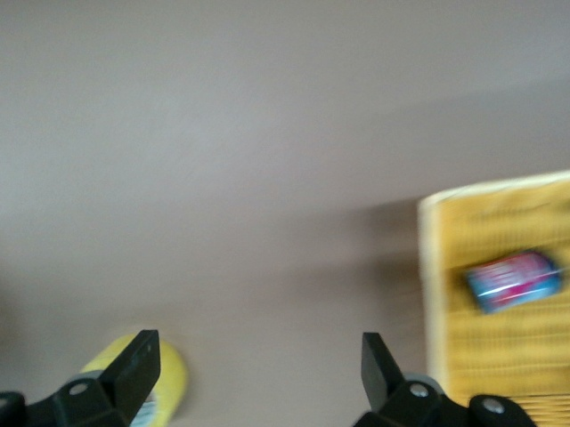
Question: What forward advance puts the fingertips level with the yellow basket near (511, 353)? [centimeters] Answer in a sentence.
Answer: Counting only the direction the gripper points, the yellow basket near (511, 353) is ahead of the jaw tips by 20.0 centimeters.

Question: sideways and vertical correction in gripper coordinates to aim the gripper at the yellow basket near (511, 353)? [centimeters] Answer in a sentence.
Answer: Aligning the claw with the yellow basket near (511, 353) in the gripper's frame takes 26.1 centimeters to the right and 11.8 centimeters down.

